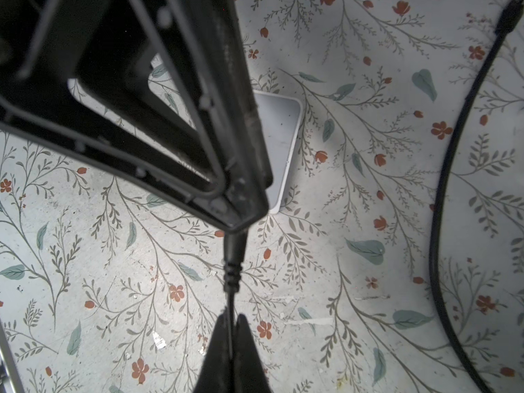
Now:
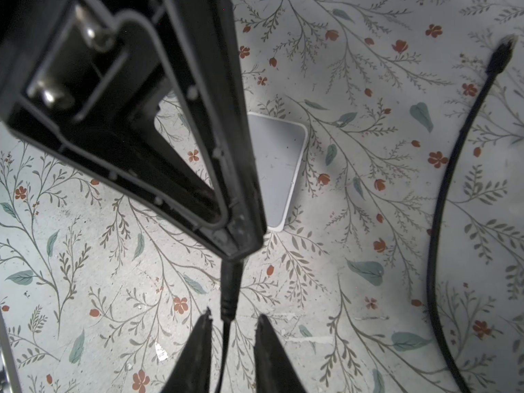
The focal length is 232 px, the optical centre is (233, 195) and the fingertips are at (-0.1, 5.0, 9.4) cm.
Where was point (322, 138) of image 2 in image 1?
[318, 112]
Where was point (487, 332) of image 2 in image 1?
[491, 306]
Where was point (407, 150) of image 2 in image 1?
[409, 121]
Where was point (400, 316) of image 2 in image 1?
[402, 294]
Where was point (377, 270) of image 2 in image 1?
[377, 249]
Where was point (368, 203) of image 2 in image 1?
[367, 180]
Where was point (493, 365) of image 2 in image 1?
[497, 339]
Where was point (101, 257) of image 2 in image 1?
[93, 248]
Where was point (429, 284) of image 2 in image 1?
[432, 261]
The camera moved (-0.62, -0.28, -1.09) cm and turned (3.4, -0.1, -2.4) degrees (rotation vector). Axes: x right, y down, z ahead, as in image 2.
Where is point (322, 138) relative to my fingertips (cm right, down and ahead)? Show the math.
Match in image 1: (318, 112)
Lens distortion: small
Without the rotation = (318, 112) rotated by (-3.4, 0.1, 2.4) degrees = (320, 131)
Parallax in y = 131 - 138 = -7 px, too small to triangulate
Depth by eye ≈ 24.7 cm
Right of the camera ≈ 9.5 cm
Down from the camera ≈ -5.8 cm
Offset = (right, down, depth) - fingertips = (9.5, -5.8, 24.7) - (-0.1, 5.0, 9.4) = (9.6, -10.8, 15.3) cm
Would the fingertips close on that exact spot? no
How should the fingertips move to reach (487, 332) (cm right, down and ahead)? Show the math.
Match in image 1: (491, 306)
Lens distortion: small
Without the rotation = (491, 306) rotated by (-3.4, 0.1, 2.4) degrees = (495, 335)
Parallax in x = 495 - 487 = 8 px, too small to triangulate
Depth by eye ≈ 19.3 cm
Right of the camera ≈ 21.2 cm
Down from the camera ≈ 10.7 cm
Offset = (right, down, depth) - fingertips = (21.2, 10.7, 19.3) - (-0.1, 5.0, 9.4) = (21.3, 5.7, 9.9) cm
Would the fingertips close on that exact spot? no
